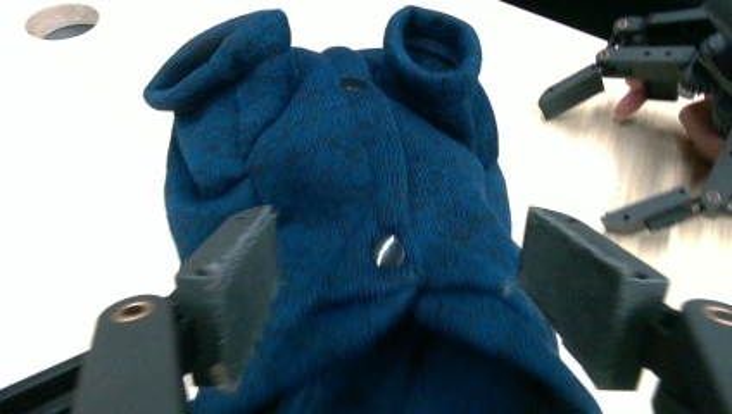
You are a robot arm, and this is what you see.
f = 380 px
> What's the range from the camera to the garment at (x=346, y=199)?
15.0 centimeters
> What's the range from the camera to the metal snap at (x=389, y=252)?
14.2 centimeters
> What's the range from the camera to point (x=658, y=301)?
6.9 centimeters
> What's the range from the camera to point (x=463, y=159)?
16.8 centimeters
